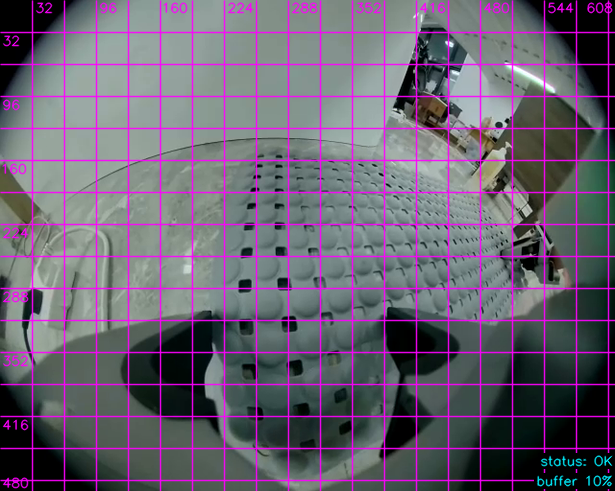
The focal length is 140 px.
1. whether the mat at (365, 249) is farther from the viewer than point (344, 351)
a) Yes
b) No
a) Yes
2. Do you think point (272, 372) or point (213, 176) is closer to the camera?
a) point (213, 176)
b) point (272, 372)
b) point (272, 372)
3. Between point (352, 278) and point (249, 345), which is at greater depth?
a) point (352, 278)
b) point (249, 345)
a) point (352, 278)
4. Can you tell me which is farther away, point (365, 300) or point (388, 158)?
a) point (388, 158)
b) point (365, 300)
a) point (388, 158)
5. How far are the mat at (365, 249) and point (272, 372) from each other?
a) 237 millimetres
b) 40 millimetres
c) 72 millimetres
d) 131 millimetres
d) 131 millimetres
